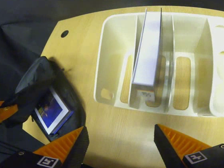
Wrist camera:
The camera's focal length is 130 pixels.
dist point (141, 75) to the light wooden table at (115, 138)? Estimated: 29.3 centimeters.
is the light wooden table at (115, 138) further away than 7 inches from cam yes
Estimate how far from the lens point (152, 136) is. Somewhere near 32.5 centimeters.
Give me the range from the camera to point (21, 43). Approximately 75.0 centimeters.
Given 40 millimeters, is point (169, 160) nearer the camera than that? no
